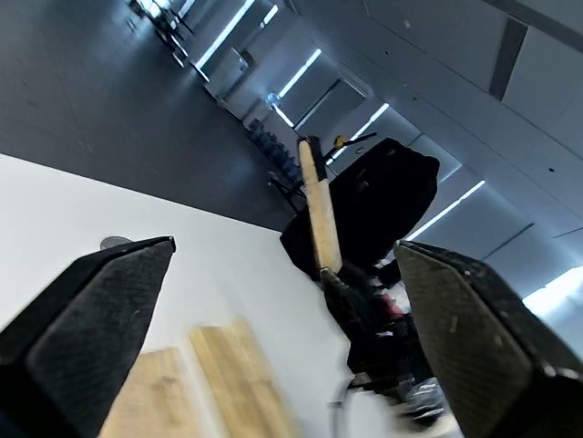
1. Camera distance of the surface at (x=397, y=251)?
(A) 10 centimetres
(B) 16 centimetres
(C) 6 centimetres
A
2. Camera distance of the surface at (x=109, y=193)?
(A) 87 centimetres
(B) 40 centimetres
B
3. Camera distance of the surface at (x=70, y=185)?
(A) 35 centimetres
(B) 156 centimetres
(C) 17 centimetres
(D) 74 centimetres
A
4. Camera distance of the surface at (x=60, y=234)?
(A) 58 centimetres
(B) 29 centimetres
B
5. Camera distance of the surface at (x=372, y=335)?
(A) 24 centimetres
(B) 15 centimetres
A
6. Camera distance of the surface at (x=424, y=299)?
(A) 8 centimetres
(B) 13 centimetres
A
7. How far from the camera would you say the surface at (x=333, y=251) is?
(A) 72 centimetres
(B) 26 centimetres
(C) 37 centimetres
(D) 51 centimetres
B
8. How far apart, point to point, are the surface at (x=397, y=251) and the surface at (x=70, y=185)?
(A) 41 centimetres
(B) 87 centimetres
A
